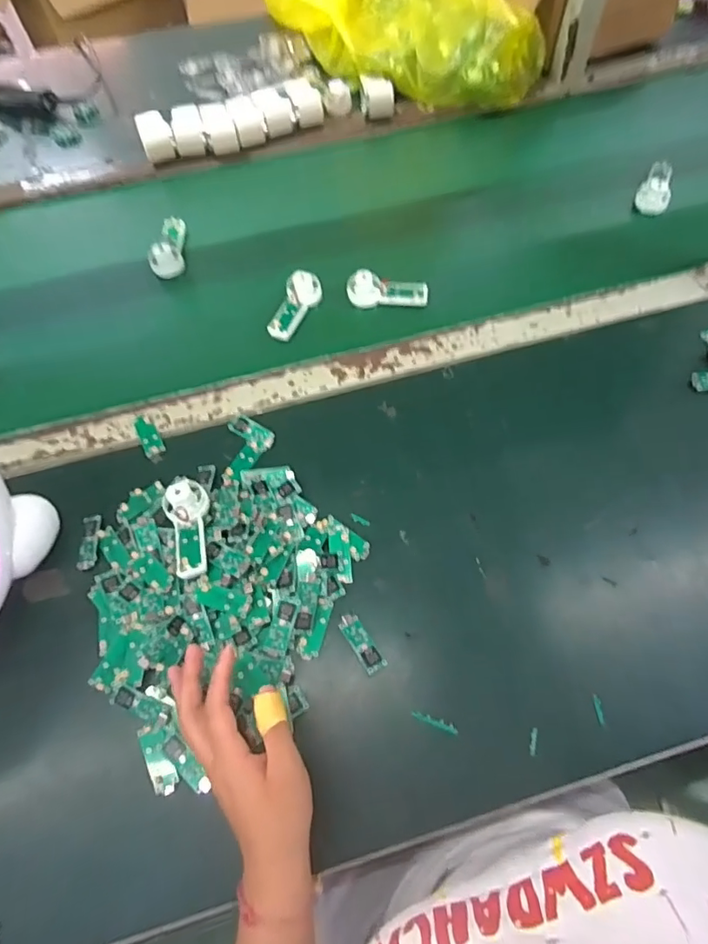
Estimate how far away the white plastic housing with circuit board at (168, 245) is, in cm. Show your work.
Edge pixels: (170, 216), (166, 280)
Physical size: about 8.3 cm
Size in the image = sqrt((170 - 166)^2 + (280 - 216)^2) = 64 px
Focal length: about 520 px
Depth = focal length * physical size / size in the image = 520 * 8.3 / 64 = 67.4 cm
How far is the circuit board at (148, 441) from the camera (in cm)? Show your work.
Edge pixels: (138, 416), (160, 459)
Physical size: about 5.0 cm
Size in the image = sqrt((160 - 138)^2 + (459 - 416)^2) = 48 px
Depth = focal length * physical size / size in the image = 520 * 5.0 / 48 = 54.2 cm
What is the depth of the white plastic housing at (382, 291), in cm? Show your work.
Edge pixels: (346, 289), (428, 289)
Physical size: about 9.9 cm
Size in the image = 428 - 346 = 82 px
Depth = focal length * physical size / size in the image = 520 * 9.9 / 82 = 62.8 cm
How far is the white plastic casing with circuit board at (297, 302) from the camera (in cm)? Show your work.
Edge pixels: (312, 273), (280, 342)
Physical size: about 8.9 cm
Size in the image = sqrt((312 - 280)^2 + (342 - 273)^2) = 76 px
Depth = focal length * physical size / size in the image = 520 * 8.9 / 76 = 60.9 cm
